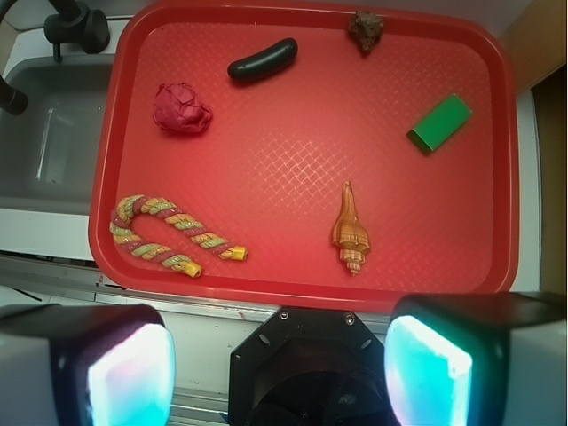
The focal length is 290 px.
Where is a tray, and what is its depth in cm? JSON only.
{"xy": [294, 257], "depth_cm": 27.9}
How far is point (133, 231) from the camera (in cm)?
28.4
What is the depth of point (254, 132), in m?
0.292
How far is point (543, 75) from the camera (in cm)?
23.9
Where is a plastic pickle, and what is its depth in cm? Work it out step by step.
Location: (263, 59)
Endpoints: (231, 78), (297, 48)
Apparent span = sqrt((297 - 231)^2 + (78 - 48)^2) = 72 px
True span ≈ 7.1 cm
Depth = focal length * true span / apparent span = 290 * 7.1 / 72 = 28.6 cm
